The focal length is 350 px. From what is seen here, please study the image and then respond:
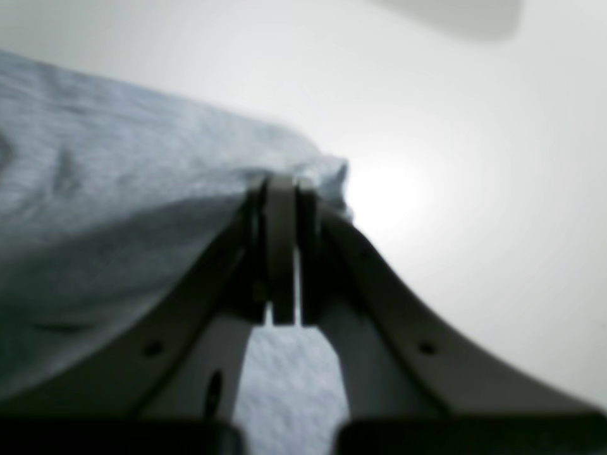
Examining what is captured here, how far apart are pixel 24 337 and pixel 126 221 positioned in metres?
0.057

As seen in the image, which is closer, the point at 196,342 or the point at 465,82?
the point at 196,342

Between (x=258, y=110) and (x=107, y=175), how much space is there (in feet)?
0.289

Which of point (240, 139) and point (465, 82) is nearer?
point (240, 139)

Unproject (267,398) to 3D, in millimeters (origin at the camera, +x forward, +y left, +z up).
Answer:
(188, 20, -93)

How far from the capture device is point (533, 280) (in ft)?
0.968

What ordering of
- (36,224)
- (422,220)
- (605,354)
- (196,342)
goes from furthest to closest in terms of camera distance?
(605,354) → (422,220) → (36,224) → (196,342)

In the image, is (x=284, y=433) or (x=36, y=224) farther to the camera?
(x=284, y=433)

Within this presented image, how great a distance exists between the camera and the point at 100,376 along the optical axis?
0.166ft

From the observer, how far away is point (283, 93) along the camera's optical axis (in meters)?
0.201

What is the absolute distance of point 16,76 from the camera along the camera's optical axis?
141 millimetres

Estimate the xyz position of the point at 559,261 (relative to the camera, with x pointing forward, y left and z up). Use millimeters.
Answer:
(315, -229, -31)

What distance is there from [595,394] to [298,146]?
0.361 metres

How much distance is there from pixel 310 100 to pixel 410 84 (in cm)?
8.5

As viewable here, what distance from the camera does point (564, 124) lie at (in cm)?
33.6

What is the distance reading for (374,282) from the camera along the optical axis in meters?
0.075

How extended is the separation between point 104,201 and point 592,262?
411mm

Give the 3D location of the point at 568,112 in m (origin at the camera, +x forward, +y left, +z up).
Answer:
(0.341, -0.256, 0.111)

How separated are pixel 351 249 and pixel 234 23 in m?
0.166

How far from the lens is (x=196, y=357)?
6.0 centimetres

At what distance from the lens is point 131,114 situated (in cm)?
15.1

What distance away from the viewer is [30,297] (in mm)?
126

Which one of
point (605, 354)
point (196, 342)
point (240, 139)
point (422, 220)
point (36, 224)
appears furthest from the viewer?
point (605, 354)
